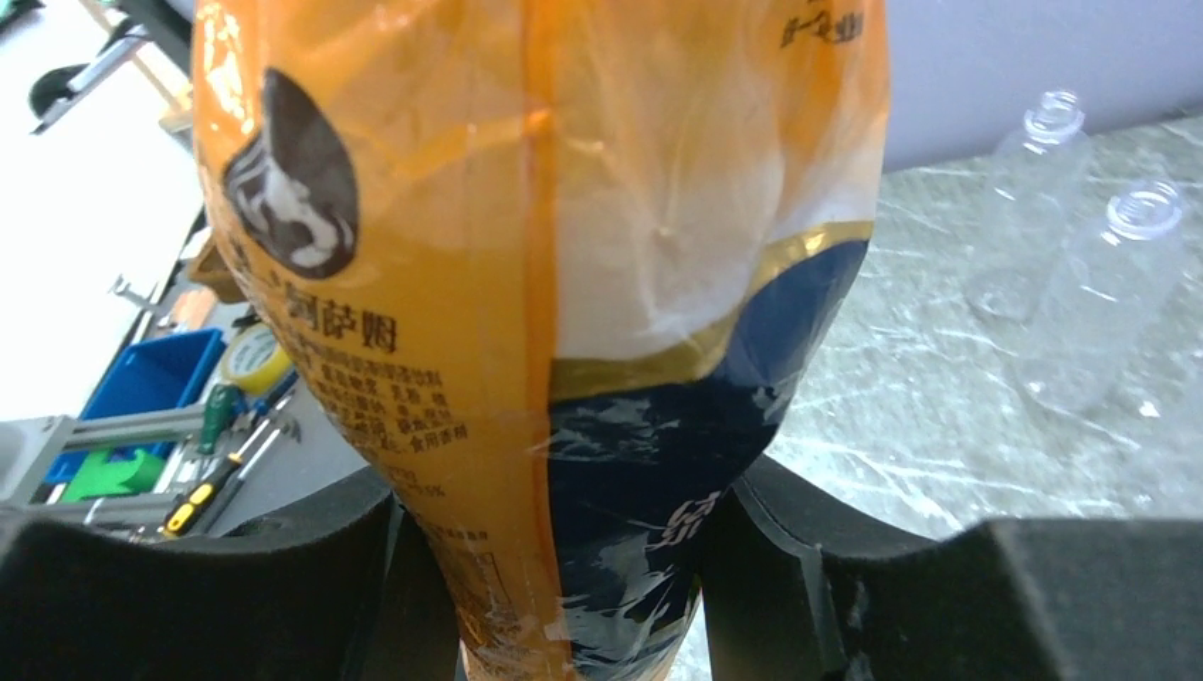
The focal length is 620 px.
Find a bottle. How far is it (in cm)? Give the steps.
Location: (1117, 273)
Edges: (1058, 263), (1150, 321)
Span in the image = √((1150 − 1058)² + (321 − 263)²) = 109 px
Physical span ≈ 6.6 cm
Distance = focal length × physical span ÷ span in the image = 620 × 6.6 ÷ 109 = 37.5 cm
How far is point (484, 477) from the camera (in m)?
0.07
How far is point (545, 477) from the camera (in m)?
0.07
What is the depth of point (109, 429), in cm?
81.2
